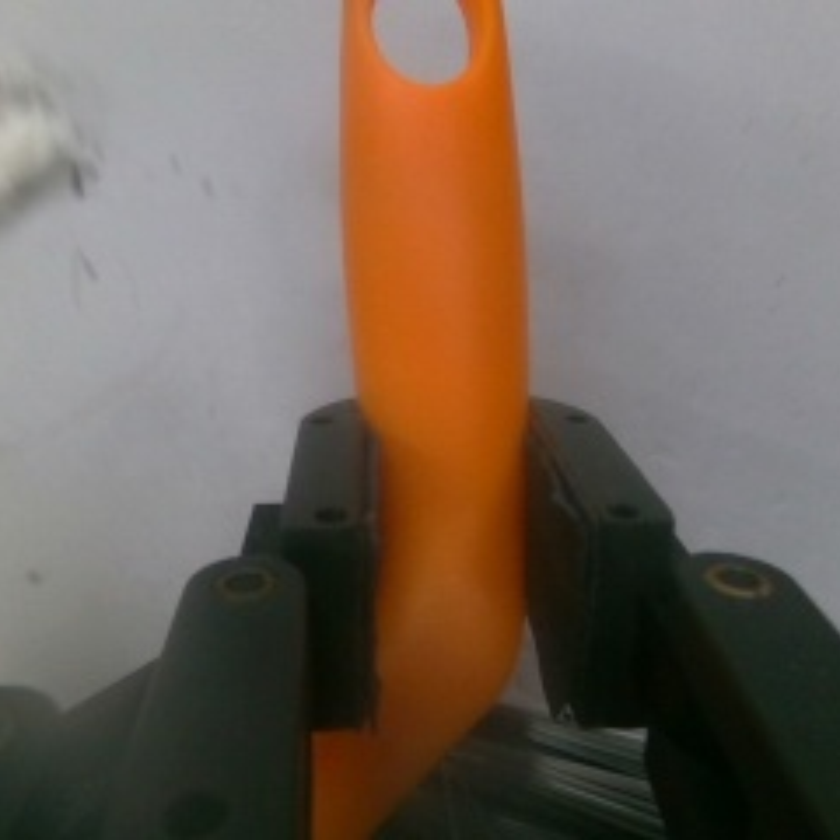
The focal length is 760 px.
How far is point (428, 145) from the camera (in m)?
0.09
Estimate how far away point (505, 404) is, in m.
0.09
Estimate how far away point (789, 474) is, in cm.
13.0
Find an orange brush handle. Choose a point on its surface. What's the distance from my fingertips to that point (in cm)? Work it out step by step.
Where the fingertips would meet: pixel (433, 463), depth: about 11.2 cm
Orange brush handle: pixel (435, 299), depth: about 8.7 cm
Ahead = object depth - fingertip depth = 8.7 - 11.2 = -2.5 cm
Right of the fingertips: about -0.2 cm
Down from the fingertips: about -2.0 cm
Total distance = sqrt(ahead^2 + right^2 + down^2) = sqrt((-2.5)^2 + (-0.2)^2 + (-2.0)^2) = 3.2 cm
